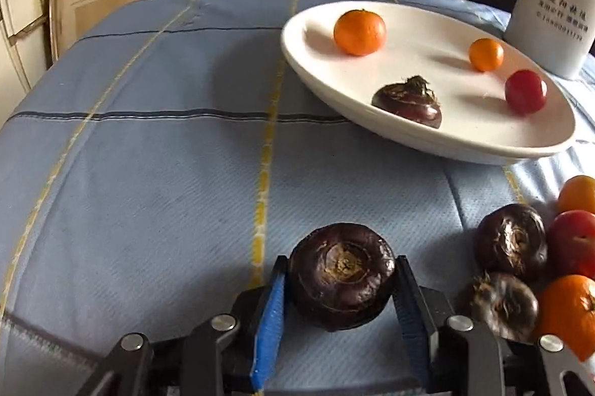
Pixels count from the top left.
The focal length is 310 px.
**Which side of the image is free of the white jug, left or right?**
Left

**A horizontal scan of the image sees the white jug before the dark brown fruit seen at 340,269. At which edge, right or left, does the scan finish?**
Left

**Would the camera flash's light be weaker by the time it reached the white jug than at the dark brown fruit seen at 340,269?**
Yes

**To move the red fruit seen at 576,235 onto the spot of the chestnut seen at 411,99 by the shortest path, which way does it go in the image, right or left?**
Left

**If the camera were centred on the red fruit seen at 576,235 and should pan to centre the chestnut, which pan direction would be an error, right or left?**
Right

**Would a camera move just long enough to touch the dark brown fruit seen at 340,269 be too short to touch the chestnut?**
Yes

